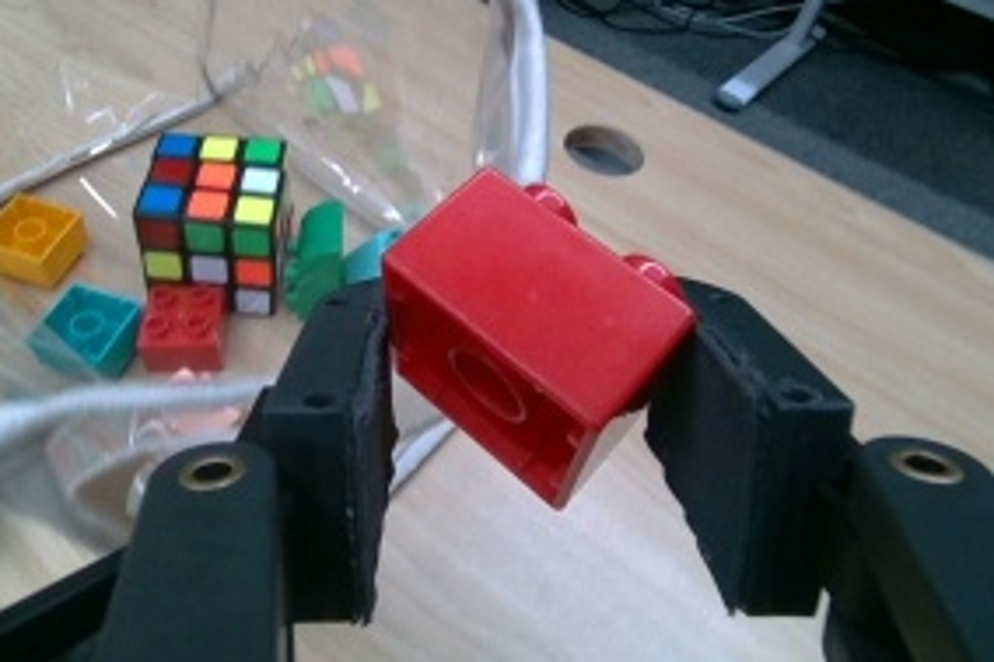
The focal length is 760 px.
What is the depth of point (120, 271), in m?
0.35
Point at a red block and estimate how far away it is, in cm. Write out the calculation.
Location: (537, 331)
Opposite edges: (416, 229), (629, 412)
Apparent span = sqrt((629 - 416)^2 + (412 - 229)^2) = 281 px
Physical span: about 3.3 cm
Distance from the camera = focal length * physical span / apparent span = 760 * 3.3 / 281 = 8.9 cm
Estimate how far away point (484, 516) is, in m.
0.29
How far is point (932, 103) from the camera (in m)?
1.81
